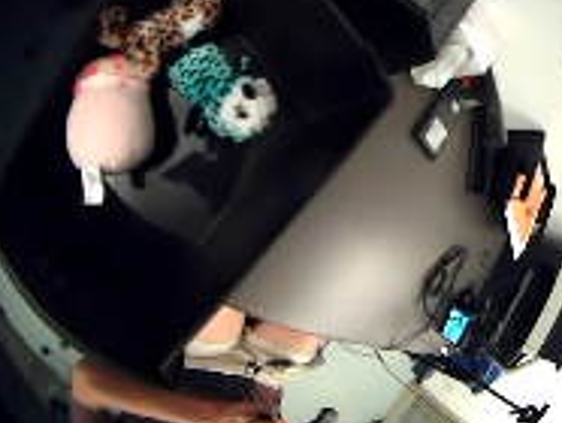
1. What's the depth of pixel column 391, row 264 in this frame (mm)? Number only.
434
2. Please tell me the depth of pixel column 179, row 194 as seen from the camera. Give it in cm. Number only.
28.2
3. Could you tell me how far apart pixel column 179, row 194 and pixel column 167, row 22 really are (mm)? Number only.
195
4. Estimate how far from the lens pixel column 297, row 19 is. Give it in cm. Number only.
14.3
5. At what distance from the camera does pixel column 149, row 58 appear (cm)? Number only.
19.5
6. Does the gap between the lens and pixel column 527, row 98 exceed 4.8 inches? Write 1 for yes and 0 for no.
1
